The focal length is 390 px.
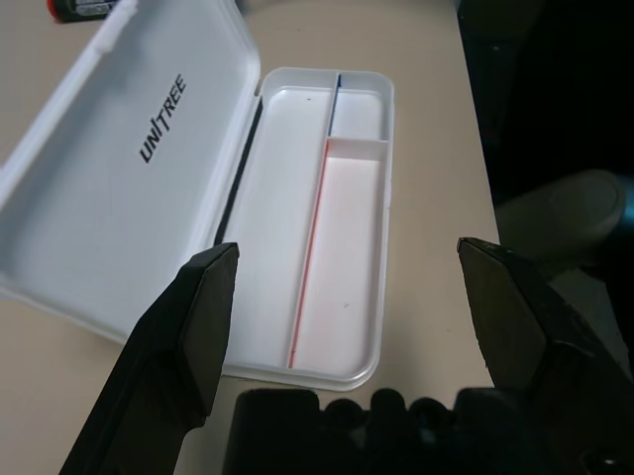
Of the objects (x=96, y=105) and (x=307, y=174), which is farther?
(x=307, y=174)

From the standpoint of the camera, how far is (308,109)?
25.1 cm

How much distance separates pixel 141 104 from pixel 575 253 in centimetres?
36.6

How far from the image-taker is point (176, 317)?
0.085 meters

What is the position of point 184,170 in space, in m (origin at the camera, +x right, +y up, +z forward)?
(-0.063, 0.033, 0.188)

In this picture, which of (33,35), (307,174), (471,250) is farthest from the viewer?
(33,35)

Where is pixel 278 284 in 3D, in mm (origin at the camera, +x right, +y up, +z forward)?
(-18, -21, 184)

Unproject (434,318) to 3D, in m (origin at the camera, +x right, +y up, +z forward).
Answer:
(0.054, -0.036, 0.181)

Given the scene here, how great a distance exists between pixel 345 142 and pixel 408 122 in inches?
2.08

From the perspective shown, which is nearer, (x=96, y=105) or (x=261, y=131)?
(x=96, y=105)

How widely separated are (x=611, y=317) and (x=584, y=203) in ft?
0.342

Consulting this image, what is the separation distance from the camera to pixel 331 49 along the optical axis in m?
0.294

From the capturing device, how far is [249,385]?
0.165 meters

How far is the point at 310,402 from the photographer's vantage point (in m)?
0.065

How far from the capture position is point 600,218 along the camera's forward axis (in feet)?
1.138

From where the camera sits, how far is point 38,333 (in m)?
0.174

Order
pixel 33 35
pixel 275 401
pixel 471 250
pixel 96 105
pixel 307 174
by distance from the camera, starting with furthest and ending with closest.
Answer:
1. pixel 33 35
2. pixel 307 174
3. pixel 96 105
4. pixel 471 250
5. pixel 275 401

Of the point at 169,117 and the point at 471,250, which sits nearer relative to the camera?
the point at 471,250

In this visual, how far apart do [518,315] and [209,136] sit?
17.3 cm

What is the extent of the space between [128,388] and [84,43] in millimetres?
316

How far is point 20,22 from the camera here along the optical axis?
1.000 feet

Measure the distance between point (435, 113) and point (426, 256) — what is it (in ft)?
0.367

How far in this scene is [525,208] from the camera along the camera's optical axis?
0.397 m
